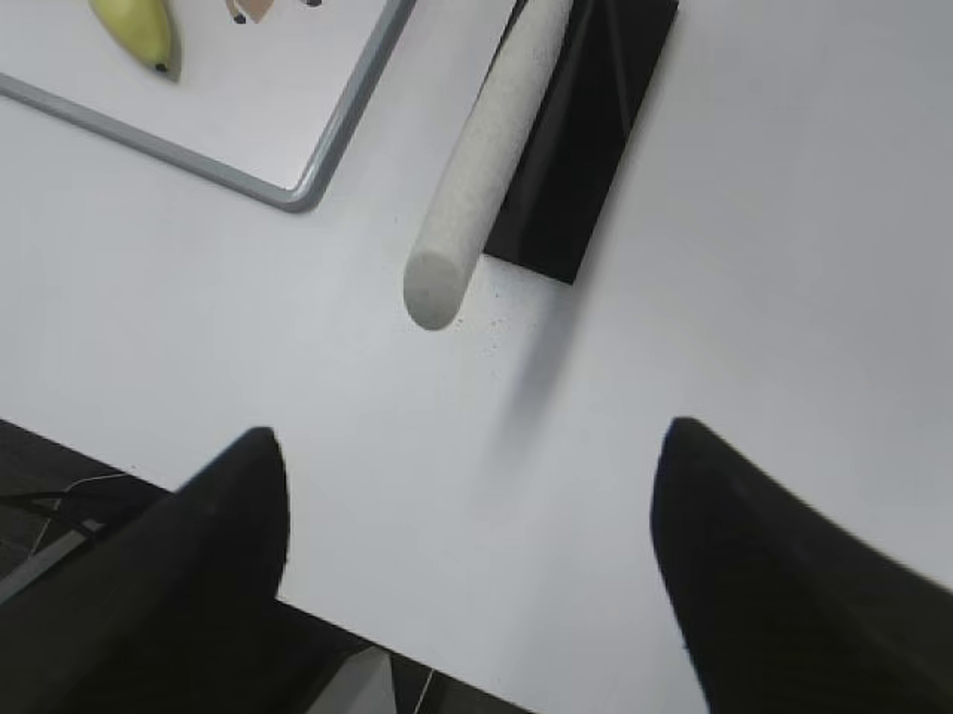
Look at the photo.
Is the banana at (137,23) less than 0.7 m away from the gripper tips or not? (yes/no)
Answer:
yes
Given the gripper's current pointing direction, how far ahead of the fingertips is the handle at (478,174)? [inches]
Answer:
4.4 in
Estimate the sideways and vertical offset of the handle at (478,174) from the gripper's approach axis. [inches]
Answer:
right: 0.2 in, up: 1.0 in
